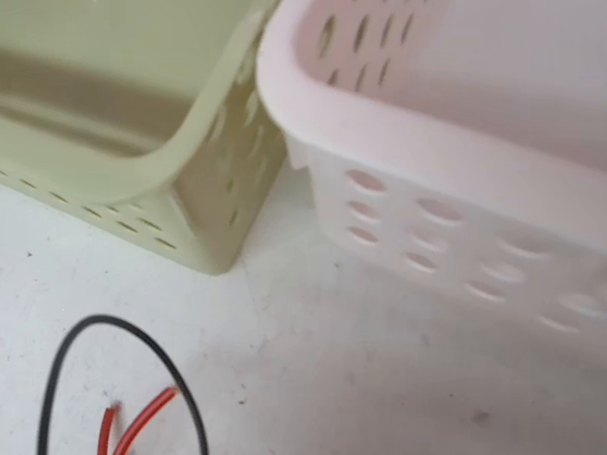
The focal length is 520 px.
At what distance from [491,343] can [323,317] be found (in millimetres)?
42

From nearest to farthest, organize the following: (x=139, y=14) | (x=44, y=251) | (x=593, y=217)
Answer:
(x=593, y=217) → (x=44, y=251) → (x=139, y=14)

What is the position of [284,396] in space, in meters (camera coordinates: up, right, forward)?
(-0.047, -0.006, 0.160)

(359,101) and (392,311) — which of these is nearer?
(359,101)

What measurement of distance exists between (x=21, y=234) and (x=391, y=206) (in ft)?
0.456

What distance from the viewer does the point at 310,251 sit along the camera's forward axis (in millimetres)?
177

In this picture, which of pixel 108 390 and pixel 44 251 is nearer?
pixel 108 390

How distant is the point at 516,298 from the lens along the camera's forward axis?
142 mm

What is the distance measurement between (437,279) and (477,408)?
3.3cm

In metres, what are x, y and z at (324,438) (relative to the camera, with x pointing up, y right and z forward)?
(-0.056, 0.005, 0.155)

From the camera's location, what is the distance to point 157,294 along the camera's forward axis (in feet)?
0.568

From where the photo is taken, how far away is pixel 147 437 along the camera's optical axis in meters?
0.155

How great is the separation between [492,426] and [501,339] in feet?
0.071

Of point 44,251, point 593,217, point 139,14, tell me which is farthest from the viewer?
point 139,14

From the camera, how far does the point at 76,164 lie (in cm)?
9.8

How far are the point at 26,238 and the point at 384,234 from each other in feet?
0.428

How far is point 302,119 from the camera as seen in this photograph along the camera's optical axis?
9.7cm

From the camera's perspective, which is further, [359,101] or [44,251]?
[44,251]

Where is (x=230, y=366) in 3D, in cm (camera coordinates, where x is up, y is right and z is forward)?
(-4.1, -2.3, 16.3)

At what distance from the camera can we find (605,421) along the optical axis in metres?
0.157

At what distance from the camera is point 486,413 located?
0.517 ft

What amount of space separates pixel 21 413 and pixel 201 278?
0.078 m

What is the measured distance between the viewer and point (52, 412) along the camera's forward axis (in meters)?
0.158
